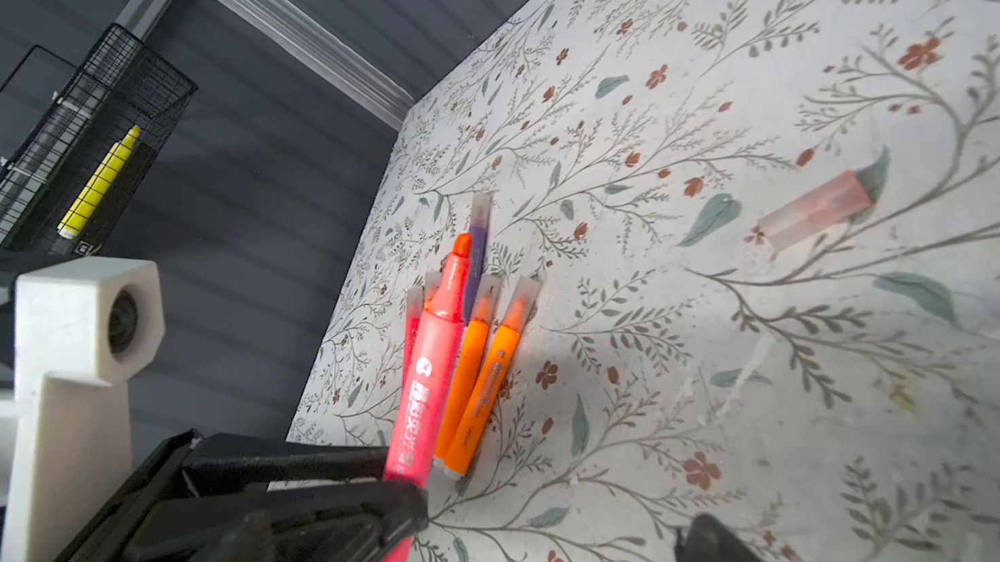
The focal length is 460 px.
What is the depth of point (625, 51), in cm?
34.8
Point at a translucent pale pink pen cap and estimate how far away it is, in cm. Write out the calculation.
Pixel: (529, 287)
Edge pixels: (511, 329), (532, 277)
Apparent span = √((532 - 511)² + (329 - 277)²) = 56 px
Real span ≈ 4.1 cm
Distance = focal length · real span / apparent span = 460 · 4.1 / 56 = 33.7 cm
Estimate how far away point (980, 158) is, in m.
0.156
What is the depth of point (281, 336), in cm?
66.4
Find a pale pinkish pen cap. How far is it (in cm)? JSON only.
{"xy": [838, 199], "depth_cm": 17.5}
